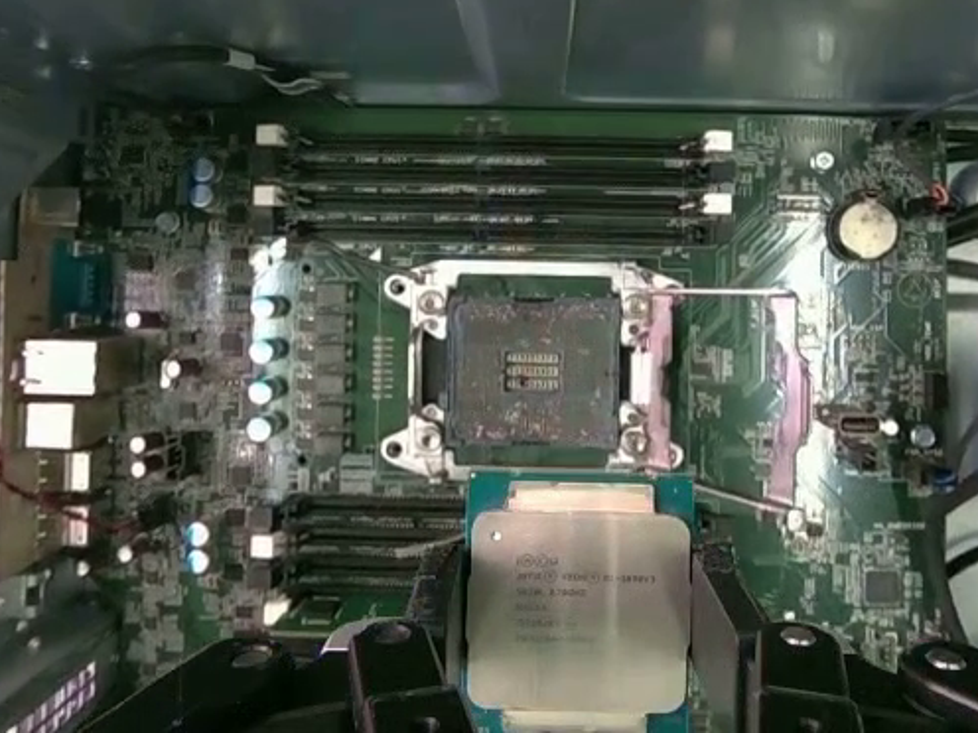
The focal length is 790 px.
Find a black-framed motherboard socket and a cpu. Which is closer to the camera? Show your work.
Black-framed motherboard socket: at (531, 371), depth ≈ 26.8 cm
Cpu: at (574, 596), depth ≈ 15.0 cm
Depths: 15.0 < 26.8
Closer: cpu
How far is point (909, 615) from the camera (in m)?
0.267
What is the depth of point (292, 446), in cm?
27.1
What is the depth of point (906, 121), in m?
0.264
